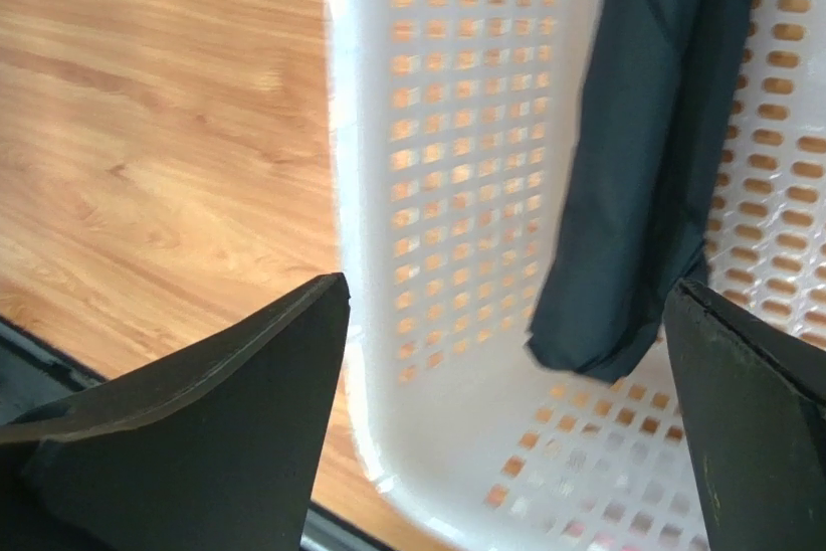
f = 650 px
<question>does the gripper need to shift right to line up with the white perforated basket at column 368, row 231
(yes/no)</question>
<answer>No.</answer>
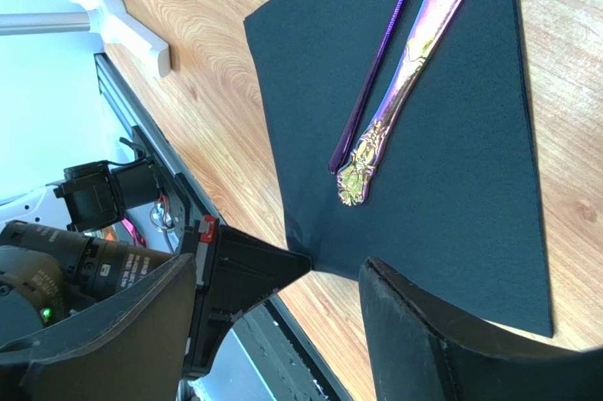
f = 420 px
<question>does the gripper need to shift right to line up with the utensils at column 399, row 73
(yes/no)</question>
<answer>Yes.</answer>
